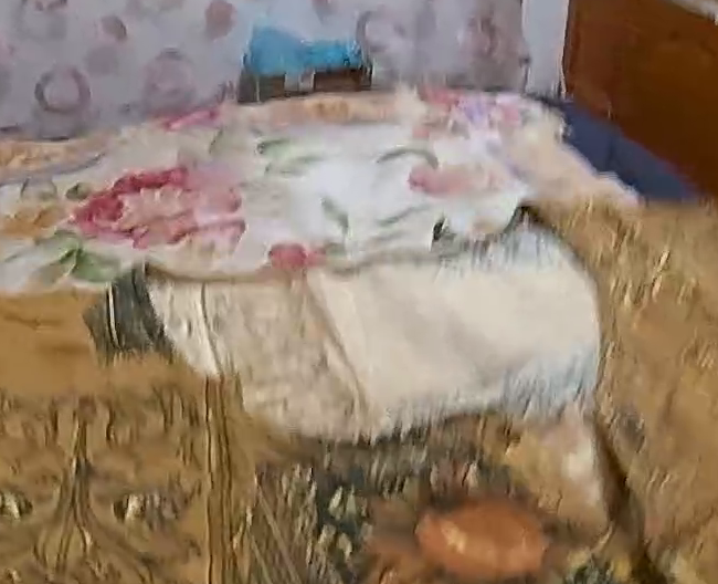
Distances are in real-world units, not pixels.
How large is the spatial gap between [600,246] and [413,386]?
127mm

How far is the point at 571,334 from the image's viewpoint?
23.8 cm

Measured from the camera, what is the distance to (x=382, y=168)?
1074 millimetres

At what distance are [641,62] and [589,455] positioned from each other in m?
1.93

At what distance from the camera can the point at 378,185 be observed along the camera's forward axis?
3.366ft

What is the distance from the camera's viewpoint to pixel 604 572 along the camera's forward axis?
15.0 cm

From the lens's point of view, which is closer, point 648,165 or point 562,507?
point 562,507

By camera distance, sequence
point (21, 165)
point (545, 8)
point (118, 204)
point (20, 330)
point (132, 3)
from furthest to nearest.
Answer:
point (545, 8) > point (132, 3) > point (21, 165) > point (118, 204) > point (20, 330)

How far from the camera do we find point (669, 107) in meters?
1.72

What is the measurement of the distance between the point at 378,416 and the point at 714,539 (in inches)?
4.17

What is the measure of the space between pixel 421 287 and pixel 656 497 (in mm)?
123

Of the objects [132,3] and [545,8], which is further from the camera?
[545,8]

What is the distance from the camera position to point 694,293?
0.856 ft

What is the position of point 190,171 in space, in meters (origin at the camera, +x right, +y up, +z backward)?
(-0.272, 0.200, -1.073)

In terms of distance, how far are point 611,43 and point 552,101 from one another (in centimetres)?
72.0

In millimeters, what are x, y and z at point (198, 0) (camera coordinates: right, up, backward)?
(-456, 837, -1770)

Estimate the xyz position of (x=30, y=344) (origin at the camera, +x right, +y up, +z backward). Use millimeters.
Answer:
(-114, -14, -216)

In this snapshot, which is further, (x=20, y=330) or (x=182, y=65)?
(x=182, y=65)

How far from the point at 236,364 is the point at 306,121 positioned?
42.52 inches

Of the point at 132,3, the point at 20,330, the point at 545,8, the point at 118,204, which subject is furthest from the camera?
the point at 545,8

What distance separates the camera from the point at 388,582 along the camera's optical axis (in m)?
0.15

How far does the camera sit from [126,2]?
1706mm

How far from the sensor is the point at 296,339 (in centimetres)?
24.0
